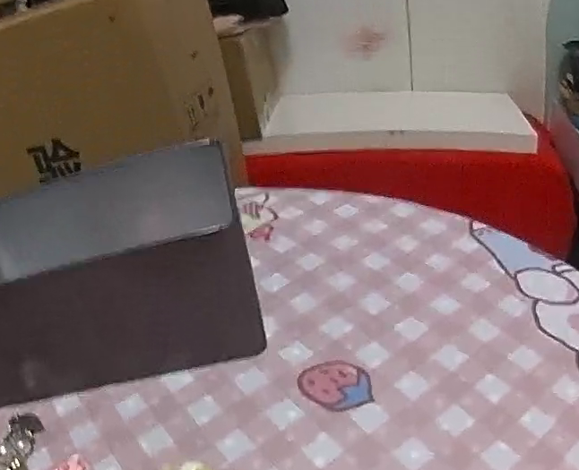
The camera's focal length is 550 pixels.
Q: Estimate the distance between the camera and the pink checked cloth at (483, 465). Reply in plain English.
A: The camera is separated from the pink checked cloth at (483, 465) by 0.181 m.
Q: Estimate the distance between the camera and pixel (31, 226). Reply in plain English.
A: The camera is separated from pixel (31, 226) by 0.286 m.
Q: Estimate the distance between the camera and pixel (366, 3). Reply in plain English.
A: The camera is separated from pixel (366, 3) by 1.375 m.
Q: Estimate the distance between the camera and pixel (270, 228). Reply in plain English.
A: The camera is separated from pixel (270, 228) by 0.331 m.
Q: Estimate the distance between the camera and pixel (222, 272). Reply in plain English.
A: The camera is separated from pixel (222, 272) by 0.215 m.
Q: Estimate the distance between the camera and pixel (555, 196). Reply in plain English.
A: The camera is separated from pixel (555, 196) by 1.194 m.
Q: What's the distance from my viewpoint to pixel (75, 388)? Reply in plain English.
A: Pixel (75, 388) lies at roughly 0.234 m from the camera.
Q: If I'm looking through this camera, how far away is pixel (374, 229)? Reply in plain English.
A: Looking through the camera, pixel (374, 229) is about 0.318 m away.
